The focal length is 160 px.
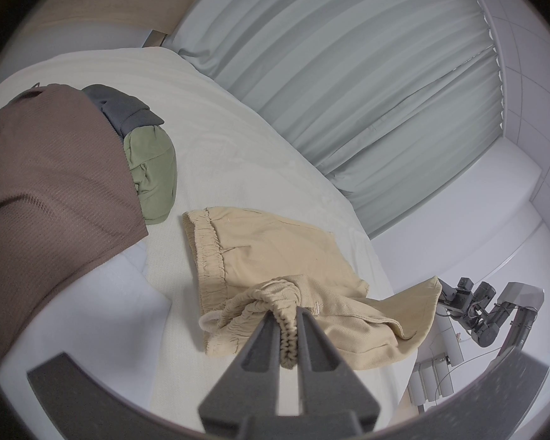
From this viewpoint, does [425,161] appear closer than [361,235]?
No

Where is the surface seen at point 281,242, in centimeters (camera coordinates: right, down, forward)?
(1.0, 3.7, 26.1)

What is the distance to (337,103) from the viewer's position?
91.5 cm

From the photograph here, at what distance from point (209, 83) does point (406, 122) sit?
1409mm

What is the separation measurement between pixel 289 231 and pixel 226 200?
128 mm

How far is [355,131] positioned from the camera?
1.084 m

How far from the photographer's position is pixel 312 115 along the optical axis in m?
0.993

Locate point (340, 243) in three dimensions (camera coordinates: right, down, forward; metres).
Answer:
(0.247, 0.089, 0.579)

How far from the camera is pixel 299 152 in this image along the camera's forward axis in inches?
48.03

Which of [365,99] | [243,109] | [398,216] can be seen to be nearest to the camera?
[243,109]

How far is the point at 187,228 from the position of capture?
7.42 inches

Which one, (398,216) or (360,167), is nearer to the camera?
(360,167)

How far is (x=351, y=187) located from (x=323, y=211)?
3.213ft

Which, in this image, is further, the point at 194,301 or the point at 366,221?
the point at 366,221

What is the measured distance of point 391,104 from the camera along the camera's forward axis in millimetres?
888

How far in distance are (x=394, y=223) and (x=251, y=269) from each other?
7.368ft

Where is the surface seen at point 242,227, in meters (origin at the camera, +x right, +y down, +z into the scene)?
(-0.047, 0.010, 0.231)

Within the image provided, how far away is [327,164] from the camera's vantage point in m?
1.272

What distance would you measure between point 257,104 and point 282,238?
1.025m

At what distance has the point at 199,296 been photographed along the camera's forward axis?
0.154 meters

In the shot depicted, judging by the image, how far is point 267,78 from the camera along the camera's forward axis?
79.5 cm

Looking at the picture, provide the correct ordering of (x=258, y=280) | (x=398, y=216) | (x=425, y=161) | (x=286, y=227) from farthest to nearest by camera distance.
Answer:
(x=398, y=216), (x=425, y=161), (x=286, y=227), (x=258, y=280)

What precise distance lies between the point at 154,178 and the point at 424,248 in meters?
2.423
